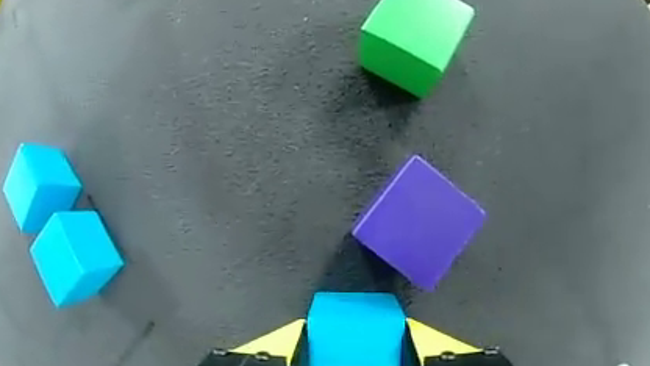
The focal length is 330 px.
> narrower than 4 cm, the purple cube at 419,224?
Yes.
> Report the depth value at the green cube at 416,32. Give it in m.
The depth is 0.095 m.
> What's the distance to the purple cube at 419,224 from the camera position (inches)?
It's about 3.7 in away.
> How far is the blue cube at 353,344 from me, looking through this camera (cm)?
Estimated at 9.5 cm.
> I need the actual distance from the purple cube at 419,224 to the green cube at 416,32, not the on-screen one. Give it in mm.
Best guess: 61 mm.
